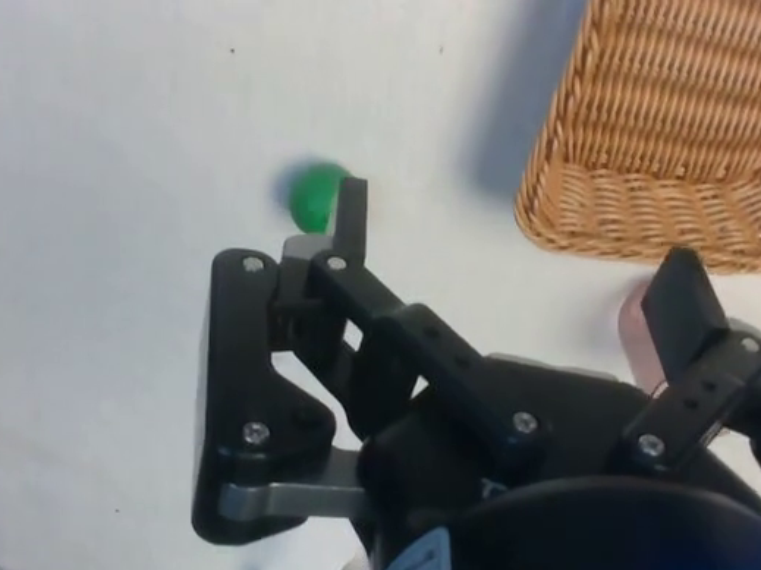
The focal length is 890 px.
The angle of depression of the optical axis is 54°.
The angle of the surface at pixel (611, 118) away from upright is 84°.
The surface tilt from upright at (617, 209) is 16°.
